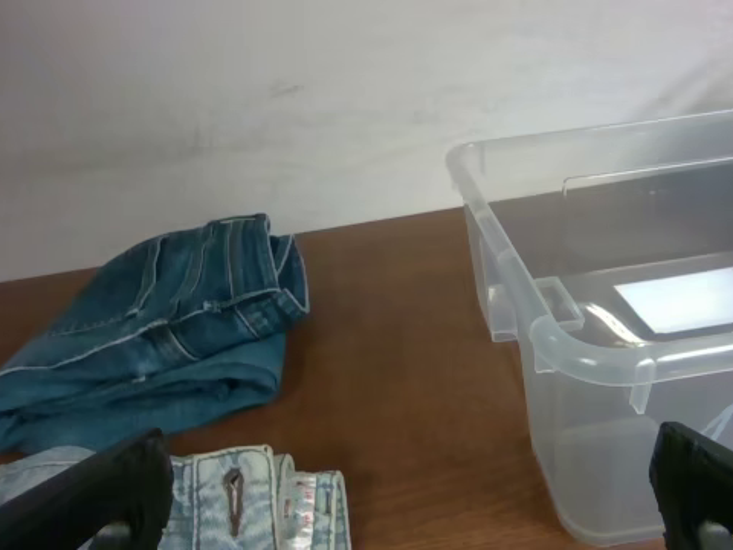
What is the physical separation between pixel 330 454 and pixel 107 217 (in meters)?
0.442

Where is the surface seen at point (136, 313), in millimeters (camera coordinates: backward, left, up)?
(-407, 179, -31)

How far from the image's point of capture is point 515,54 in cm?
54.3

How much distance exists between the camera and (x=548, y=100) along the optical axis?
56.9 centimetres

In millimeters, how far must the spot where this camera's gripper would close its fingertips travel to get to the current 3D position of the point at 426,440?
231

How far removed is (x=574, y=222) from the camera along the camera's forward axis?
1.350 ft

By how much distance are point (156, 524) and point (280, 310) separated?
11.27 inches

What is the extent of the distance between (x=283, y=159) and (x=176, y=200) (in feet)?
0.444

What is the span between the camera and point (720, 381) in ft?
0.548

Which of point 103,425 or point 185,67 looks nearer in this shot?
point 103,425

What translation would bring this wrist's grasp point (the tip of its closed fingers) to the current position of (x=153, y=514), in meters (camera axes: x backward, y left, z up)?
(0.002, 0.047, -0.009)

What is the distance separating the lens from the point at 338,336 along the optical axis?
426 millimetres

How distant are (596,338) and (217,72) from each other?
459 mm

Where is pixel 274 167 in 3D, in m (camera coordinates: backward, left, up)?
(-0.590, 0.106, 0.125)

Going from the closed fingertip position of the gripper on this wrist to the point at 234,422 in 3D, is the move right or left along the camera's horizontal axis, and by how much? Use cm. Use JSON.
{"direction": "left", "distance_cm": 10.0}

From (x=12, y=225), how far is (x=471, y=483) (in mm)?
598

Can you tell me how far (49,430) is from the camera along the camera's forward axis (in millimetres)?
353

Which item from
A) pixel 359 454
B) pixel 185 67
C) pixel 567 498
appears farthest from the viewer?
pixel 185 67

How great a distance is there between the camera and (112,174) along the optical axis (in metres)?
0.587

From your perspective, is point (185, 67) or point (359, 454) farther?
point (185, 67)

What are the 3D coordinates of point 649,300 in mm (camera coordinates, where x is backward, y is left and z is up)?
(-388, -235, -21)

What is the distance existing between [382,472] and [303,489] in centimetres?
6.1

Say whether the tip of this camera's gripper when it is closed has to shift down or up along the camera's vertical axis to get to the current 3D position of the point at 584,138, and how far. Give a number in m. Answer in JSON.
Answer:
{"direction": "up", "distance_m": 0.142}

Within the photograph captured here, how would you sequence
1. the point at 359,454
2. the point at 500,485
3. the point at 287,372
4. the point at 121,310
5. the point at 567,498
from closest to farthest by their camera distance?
the point at 567,498 → the point at 500,485 → the point at 359,454 → the point at 287,372 → the point at 121,310

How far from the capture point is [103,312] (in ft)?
1.442

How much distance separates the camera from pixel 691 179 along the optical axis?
393 millimetres

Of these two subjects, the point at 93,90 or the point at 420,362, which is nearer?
the point at 420,362
